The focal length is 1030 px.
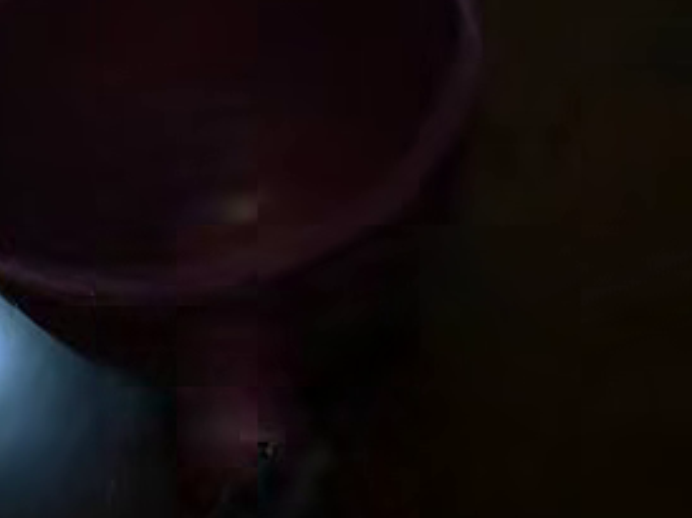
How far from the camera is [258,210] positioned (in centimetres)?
20.9

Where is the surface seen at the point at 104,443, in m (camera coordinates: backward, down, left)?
(-0.201, 0.036, 0.046)

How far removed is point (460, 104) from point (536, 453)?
0.071 metres

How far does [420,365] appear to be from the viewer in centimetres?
20.5

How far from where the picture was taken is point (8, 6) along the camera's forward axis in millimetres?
186

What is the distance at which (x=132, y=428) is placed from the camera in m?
0.202

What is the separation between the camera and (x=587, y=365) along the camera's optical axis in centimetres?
19.8

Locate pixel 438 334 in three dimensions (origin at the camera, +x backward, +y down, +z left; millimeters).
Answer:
(-209, 16, -19)

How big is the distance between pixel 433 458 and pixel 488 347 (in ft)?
0.090

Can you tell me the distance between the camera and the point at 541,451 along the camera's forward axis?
0.187 metres

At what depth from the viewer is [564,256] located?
8.48 inches

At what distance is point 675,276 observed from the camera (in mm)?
208

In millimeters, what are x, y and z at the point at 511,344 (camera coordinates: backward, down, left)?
(-204, 17, -33)

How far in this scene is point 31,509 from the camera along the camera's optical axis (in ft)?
0.632
